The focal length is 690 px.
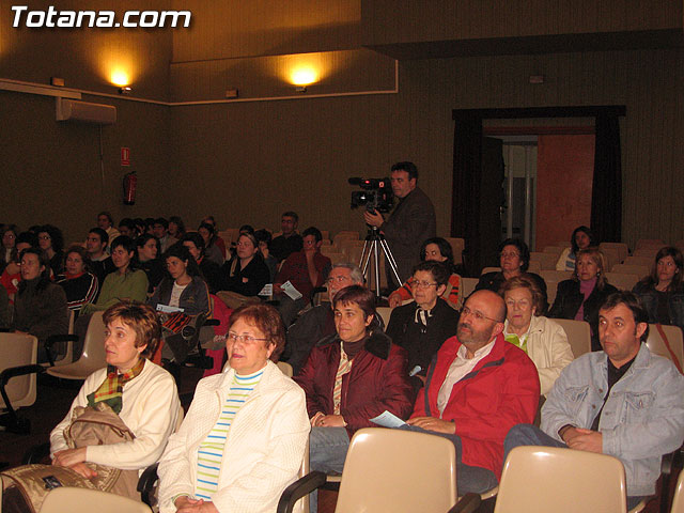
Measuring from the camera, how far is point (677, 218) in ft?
33.8

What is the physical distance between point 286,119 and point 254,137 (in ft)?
2.49

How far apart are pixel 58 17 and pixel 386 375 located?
34.1 ft

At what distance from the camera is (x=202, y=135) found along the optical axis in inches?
532

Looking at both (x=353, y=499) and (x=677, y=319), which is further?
(x=677, y=319)

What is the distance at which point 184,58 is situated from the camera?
1355 centimetres

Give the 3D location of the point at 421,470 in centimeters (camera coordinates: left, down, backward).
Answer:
(-27, 73, -237)

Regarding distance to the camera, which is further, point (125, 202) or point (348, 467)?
point (125, 202)

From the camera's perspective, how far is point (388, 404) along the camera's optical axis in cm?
306

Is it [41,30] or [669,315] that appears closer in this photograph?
[669,315]

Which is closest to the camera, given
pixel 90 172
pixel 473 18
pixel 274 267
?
pixel 274 267

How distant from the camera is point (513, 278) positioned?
12.5ft

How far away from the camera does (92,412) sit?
268cm

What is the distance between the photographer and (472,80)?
1116 centimetres

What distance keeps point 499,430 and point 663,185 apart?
8.87 m

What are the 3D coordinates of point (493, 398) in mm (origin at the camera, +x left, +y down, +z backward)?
(-622, 583, -2859)

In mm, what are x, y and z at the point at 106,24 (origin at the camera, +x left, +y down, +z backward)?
(4113, -4057, -12125)

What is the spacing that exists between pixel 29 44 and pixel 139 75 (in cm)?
231

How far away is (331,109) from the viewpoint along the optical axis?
12.4 metres

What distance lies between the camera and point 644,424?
265cm

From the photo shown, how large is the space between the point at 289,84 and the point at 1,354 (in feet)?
30.7

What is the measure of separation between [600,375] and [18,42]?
34.7ft

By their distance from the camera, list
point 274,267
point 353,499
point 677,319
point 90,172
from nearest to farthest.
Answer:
1. point 353,499
2. point 677,319
3. point 274,267
4. point 90,172
